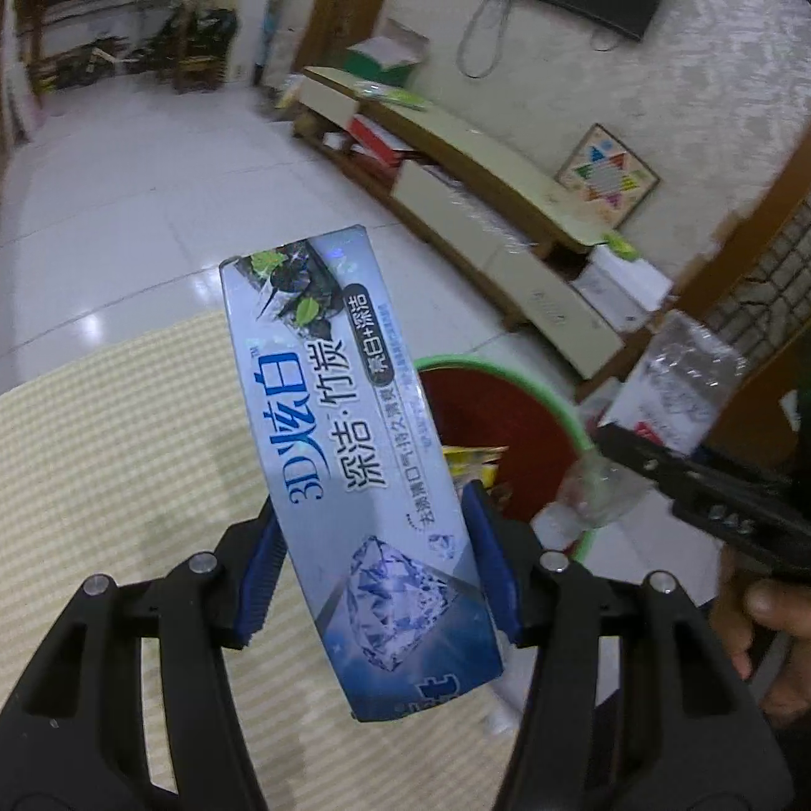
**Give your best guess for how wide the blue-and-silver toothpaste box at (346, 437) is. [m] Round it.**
Around 0.05 metres

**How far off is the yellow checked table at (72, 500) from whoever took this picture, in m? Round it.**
Around 0.20 metres

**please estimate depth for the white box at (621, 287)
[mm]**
Around 909 millimetres

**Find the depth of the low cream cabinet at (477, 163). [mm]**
Around 997 millimetres

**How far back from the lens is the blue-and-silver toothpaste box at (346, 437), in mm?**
Around 101 millimetres

